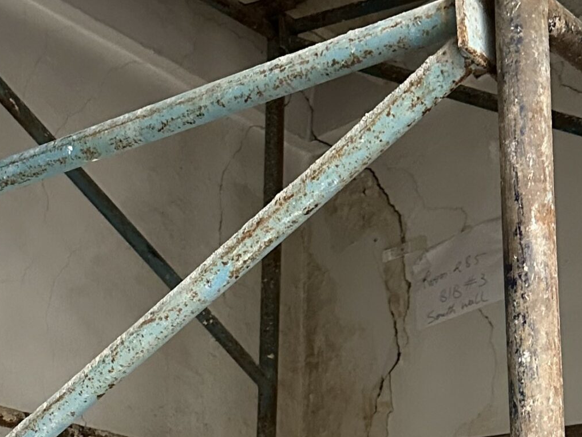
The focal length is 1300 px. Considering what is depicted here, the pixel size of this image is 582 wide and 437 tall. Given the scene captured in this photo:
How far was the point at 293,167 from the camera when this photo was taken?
142 inches

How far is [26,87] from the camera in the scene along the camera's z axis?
296cm

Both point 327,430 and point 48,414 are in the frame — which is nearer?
point 48,414

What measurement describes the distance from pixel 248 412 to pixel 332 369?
0.25 m

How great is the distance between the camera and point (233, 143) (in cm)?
346

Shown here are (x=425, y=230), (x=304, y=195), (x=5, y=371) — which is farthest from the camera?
(x=425, y=230)

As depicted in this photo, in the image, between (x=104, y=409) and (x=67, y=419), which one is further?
(x=104, y=409)

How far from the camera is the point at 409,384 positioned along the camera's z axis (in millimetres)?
3228

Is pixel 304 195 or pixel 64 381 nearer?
pixel 304 195

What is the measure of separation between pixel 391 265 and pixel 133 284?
0.69 m

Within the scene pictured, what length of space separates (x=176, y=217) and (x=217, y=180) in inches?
7.3

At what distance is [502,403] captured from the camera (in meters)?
2.98

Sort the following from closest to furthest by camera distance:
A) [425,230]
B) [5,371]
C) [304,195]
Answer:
[304,195] < [5,371] < [425,230]

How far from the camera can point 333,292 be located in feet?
11.4

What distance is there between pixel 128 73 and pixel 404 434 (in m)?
1.12

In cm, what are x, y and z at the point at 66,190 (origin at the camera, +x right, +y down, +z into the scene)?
(-51, -6, 302)

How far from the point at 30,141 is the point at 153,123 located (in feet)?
5.03

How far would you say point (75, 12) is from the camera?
3112 millimetres

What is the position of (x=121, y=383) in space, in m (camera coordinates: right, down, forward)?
(-0.39, 0.38, 3.05)

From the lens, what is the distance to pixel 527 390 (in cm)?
116

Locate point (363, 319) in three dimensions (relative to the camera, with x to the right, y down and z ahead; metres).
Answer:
(0.19, 0.26, 3.39)

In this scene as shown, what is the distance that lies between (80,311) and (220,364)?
46cm

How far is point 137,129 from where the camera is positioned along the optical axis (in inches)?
56.3
